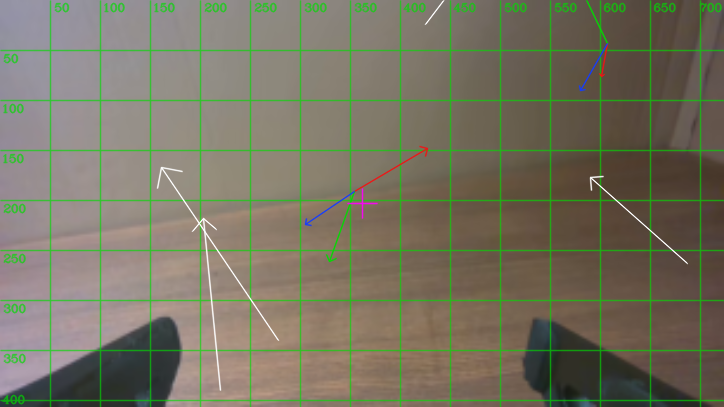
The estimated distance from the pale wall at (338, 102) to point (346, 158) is 3.7 inches.
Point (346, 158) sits 23.9 inches from the camera.
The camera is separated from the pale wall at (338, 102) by 22.4 inches.
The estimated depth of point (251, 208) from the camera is 25.3 inches.
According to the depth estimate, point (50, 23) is 20.2 inches from the camera.
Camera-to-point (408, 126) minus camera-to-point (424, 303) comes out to 8.8 inches.
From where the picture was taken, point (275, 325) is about 14.6 inches away.
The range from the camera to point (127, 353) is 2.9 inches.
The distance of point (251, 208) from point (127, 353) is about 23.2 inches.
